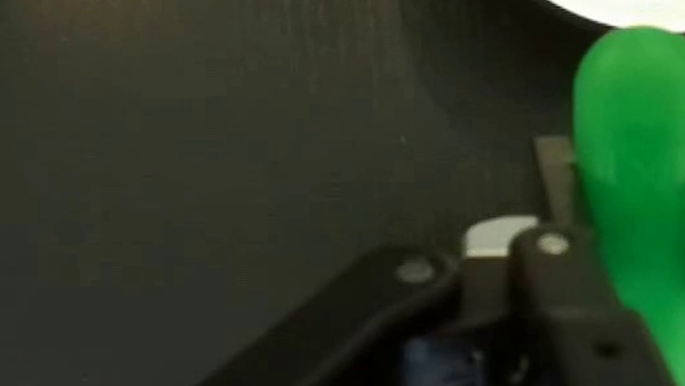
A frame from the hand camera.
Is point (362, 288) further back in the scene than point (660, 63)? (yes/no)

no

distance point (660, 63) and point (315, 174)
I need it in centimeters.

17.5 cm

Between point (69, 93) and point (477, 24), what's the distance, in centimeters?

13.2 cm

Ranking point (149, 285) and point (367, 297) by distance from the camera, which comes out farther?

point (149, 285)

From this vantage point, how far off is point (477, 24), in centimeters?

30.3 cm

Measure how far point (149, 285) and point (362, 288) are from each other. I need it in centimeters.

20.2 cm

From where this photo was taken, how far away is point (315, 174), in centimeters?

30.7 cm

What's the camera depth reading for point (69, 93), in centimeters?

31.7 cm

